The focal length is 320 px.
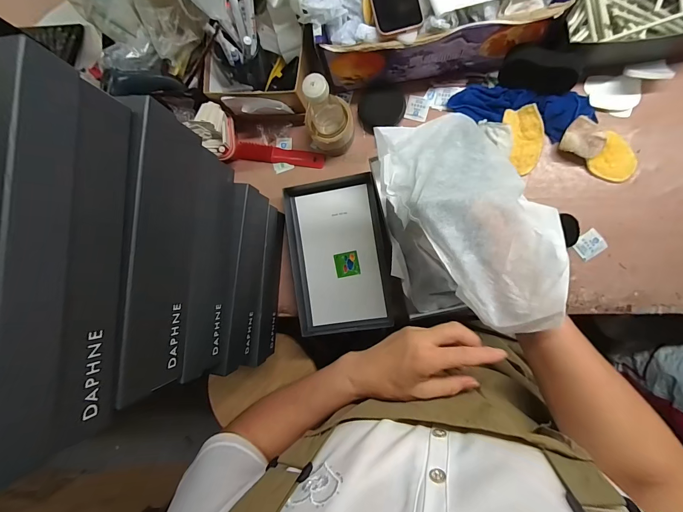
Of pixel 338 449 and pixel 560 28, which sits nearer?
pixel 338 449

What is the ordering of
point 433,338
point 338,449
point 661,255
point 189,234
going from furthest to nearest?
point 661,255, point 189,234, point 433,338, point 338,449

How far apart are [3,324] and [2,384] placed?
1.54 inches

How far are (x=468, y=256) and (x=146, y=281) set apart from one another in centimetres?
33.3

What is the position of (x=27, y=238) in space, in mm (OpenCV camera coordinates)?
(-214, -12, 217)

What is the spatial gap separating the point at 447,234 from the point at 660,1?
546mm

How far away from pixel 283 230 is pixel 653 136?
72.2cm

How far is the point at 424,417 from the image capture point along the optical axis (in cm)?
28.6

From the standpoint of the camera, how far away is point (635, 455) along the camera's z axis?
28.0 centimetres

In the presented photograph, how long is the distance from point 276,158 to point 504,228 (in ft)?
1.675

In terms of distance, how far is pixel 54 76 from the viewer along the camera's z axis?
0.232m

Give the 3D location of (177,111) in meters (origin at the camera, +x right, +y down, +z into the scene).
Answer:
(-0.332, -0.291, 0.643)

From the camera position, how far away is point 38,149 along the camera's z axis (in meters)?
0.222

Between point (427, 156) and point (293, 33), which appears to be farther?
point (293, 33)

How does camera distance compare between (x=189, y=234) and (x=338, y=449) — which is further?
(x=189, y=234)

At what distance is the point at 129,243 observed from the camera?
302 millimetres

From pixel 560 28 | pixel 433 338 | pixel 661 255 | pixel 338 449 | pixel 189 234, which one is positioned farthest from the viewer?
pixel 661 255

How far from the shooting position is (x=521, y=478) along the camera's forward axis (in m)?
0.226

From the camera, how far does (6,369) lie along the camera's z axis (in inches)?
8.20

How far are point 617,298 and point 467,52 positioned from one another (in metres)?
0.516

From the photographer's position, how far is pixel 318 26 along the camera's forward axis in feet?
1.729

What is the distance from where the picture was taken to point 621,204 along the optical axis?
1.905 feet

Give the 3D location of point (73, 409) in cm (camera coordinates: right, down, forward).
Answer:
(-21.1, 12.2, 25.2)
